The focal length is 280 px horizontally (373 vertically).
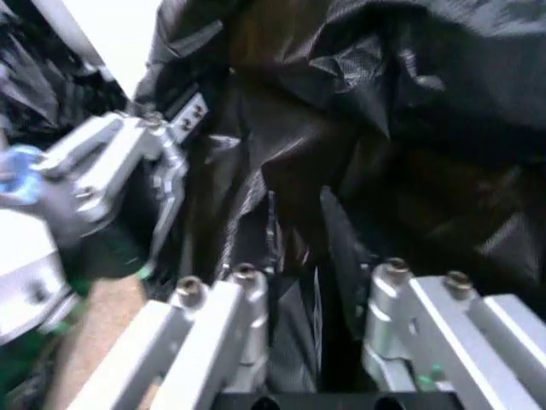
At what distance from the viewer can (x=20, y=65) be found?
0.800 meters

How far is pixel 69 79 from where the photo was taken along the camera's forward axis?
0.895 meters

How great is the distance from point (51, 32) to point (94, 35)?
0.465 m

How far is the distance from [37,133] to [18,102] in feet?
0.366

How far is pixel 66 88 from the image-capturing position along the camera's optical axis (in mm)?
864

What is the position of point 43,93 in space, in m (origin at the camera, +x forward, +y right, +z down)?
(0.820, -0.671, -0.252)

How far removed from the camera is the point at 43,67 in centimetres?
84.4

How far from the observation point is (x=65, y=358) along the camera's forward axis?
61.5 cm

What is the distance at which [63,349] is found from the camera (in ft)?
2.064

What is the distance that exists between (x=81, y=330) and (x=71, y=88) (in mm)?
584

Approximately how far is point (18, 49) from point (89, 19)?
363 millimetres

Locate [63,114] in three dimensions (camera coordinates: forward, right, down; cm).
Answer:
(83.0, -62.0, -20.7)

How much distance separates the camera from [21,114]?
2.597 feet

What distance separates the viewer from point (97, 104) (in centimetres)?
93.5

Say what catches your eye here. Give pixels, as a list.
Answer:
- garbage bag (385, 127)
